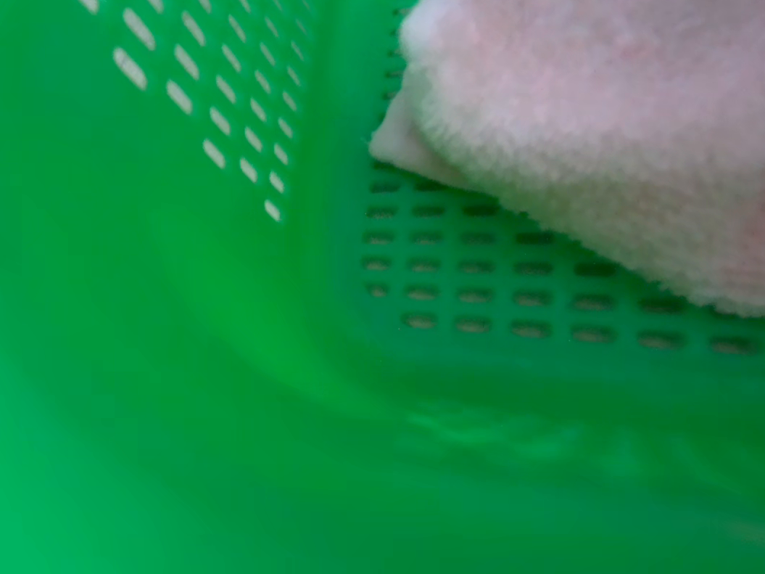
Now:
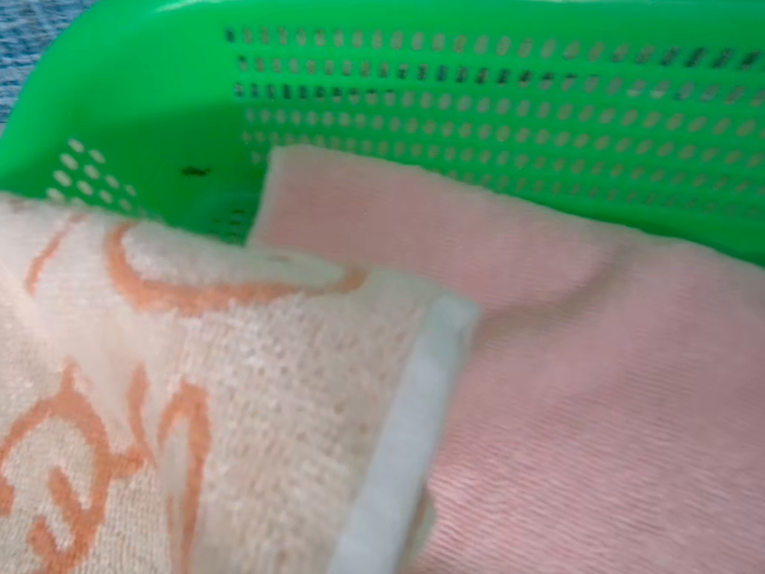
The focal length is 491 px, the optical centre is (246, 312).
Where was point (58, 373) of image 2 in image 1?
out of view
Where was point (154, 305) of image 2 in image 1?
moved
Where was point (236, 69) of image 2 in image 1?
out of view
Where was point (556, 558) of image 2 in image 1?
out of view
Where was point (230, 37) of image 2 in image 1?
out of view
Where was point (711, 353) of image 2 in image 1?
out of view
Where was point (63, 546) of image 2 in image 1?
out of view
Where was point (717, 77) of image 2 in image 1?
out of view
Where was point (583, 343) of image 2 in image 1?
out of view
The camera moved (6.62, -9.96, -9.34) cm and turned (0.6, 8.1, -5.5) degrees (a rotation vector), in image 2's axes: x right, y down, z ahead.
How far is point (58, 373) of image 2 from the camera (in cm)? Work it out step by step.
Match in image 1: out of view, so can't triangulate
Depth ≈ 14.0 cm
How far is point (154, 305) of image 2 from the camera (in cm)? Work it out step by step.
Match in image 1: it moved, so can't triangulate
Depth ≈ 10.0 cm
